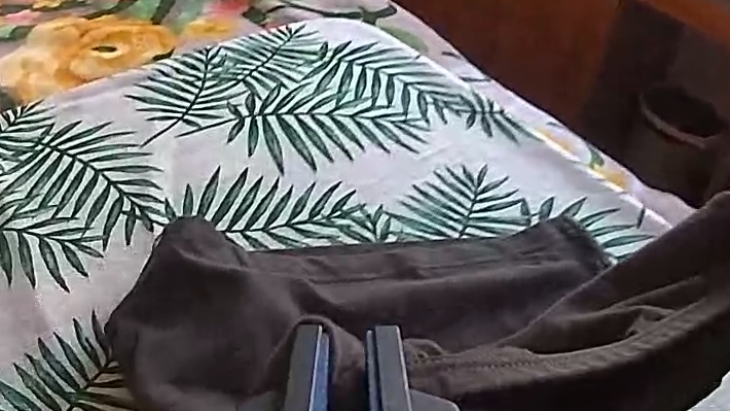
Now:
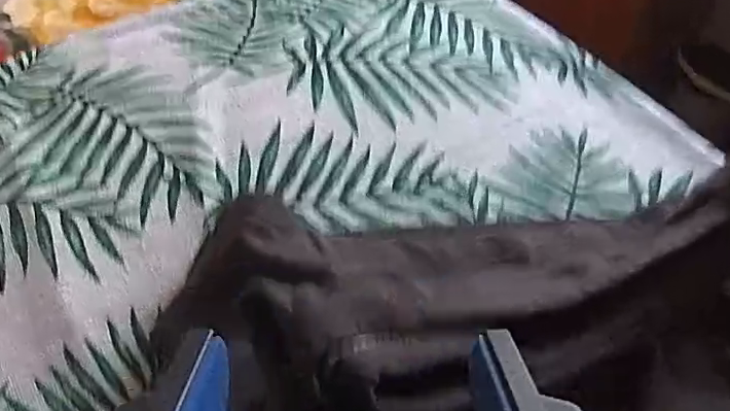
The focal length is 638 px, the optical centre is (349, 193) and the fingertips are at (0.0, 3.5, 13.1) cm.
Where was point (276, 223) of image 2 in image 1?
[203, 239]
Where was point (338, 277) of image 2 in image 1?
[255, 283]
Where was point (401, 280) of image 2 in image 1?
[307, 287]
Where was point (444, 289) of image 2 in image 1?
[343, 295]
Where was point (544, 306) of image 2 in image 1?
[434, 310]
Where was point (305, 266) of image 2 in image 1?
[227, 273]
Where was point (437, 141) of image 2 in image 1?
[351, 180]
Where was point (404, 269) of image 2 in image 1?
[311, 278]
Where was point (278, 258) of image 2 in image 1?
[204, 266]
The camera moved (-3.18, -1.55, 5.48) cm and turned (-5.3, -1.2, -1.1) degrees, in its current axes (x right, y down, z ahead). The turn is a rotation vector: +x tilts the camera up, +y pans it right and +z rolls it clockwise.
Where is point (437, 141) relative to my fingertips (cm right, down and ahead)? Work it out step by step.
Match in image 1: (351, 180)
Lens distortion: small
Corrected for the turn = (351, 180) rotated by (5.3, 1.2, 1.1) degrees = (365, 121)
Disparity in x = 365 − 437 = -72 px
Pixels from centre = 365 − 349 = 16 px
Depth = (focal length × move right − pixels from centre × move ahead) ÷ disparity = (638 × (-3.18) − 16 × 5.48) ÷ (-72) = (-2028.84 − 87.68) ÷ (-72) = -2116.52 ÷ (-72) = 29.4 cm
Right of the camera = (x − centre x) × depth ÷ focal length = (437 − 349) × 29.4 ÷ 638 = 4.1 cm
Down from the camera = (y − centre y) × depth ÷ focal length = (141 − 193) × 29.4 ÷ 638 = -2.4 cm
Offset = (right, down, depth) − fingertips = (4.1, -2.4, 29.4) − (0.0, 3.5, 13.1) = (4.1, -5.9, 16.3) cm
Between the fingers? no
